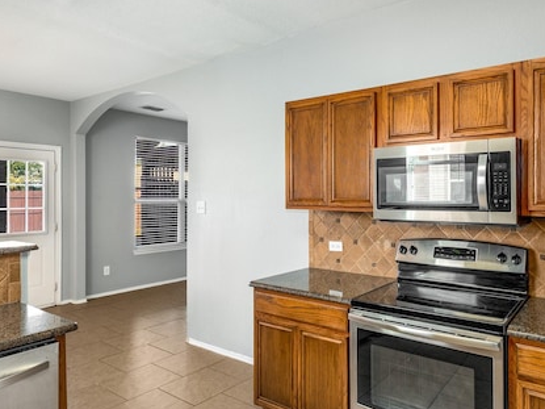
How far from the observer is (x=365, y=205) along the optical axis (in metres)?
2.61

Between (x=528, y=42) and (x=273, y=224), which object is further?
(x=273, y=224)

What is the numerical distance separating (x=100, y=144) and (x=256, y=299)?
15.1 feet

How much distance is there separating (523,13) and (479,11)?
258 millimetres

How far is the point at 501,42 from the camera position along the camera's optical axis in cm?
232

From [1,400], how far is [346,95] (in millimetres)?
2277

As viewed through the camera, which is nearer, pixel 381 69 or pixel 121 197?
pixel 381 69

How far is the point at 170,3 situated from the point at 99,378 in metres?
2.97

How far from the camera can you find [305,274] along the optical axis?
3069mm

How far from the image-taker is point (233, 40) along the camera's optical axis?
3581 millimetres

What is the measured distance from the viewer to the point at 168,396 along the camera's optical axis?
3331 mm

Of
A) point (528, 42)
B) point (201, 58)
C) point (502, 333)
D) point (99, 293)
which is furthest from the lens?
point (99, 293)

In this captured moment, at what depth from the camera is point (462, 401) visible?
1900 mm

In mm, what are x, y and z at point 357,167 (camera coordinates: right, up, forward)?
(547, 234, 2644)

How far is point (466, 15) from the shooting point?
8.05 ft

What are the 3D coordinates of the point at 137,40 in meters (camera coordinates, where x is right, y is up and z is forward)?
(-1.11, 1.38, 3.69)

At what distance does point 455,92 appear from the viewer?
2.21 meters

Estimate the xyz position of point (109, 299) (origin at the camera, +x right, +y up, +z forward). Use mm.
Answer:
(-2248, -1322, 6415)

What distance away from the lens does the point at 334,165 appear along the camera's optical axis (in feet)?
9.05

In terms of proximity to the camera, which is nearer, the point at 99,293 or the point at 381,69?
the point at 381,69

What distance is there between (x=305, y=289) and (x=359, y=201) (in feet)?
2.09

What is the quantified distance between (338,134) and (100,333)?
3.62m

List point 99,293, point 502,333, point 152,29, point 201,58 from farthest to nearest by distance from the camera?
point 99,293 > point 201,58 > point 152,29 > point 502,333
